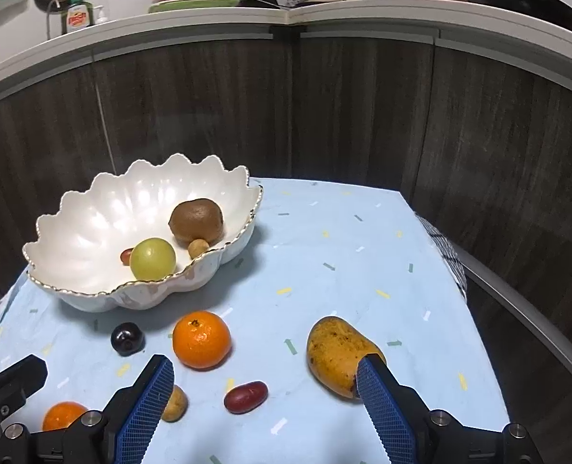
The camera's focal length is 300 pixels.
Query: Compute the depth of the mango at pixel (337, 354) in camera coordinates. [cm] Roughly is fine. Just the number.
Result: 19
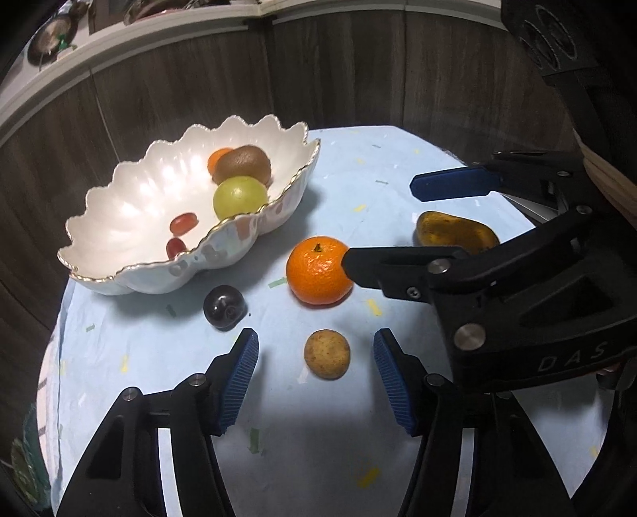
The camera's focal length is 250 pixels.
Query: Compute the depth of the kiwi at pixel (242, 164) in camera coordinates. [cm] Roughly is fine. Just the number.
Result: 22
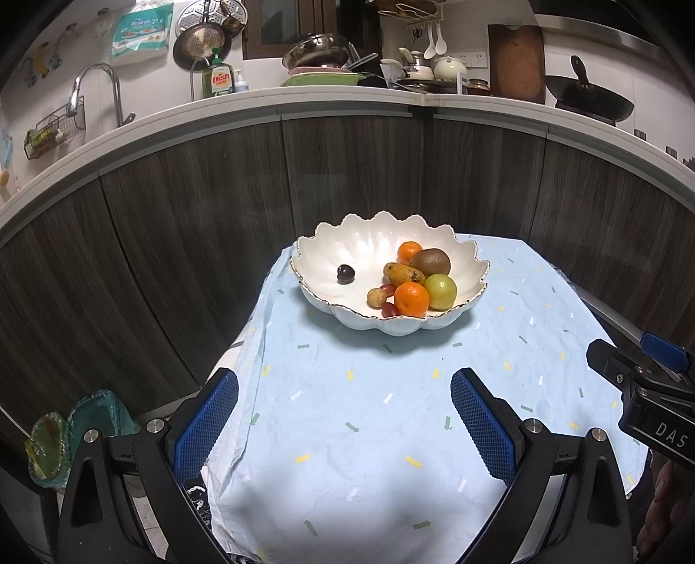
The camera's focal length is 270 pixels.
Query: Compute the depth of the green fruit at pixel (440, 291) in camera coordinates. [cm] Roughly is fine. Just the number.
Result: 33
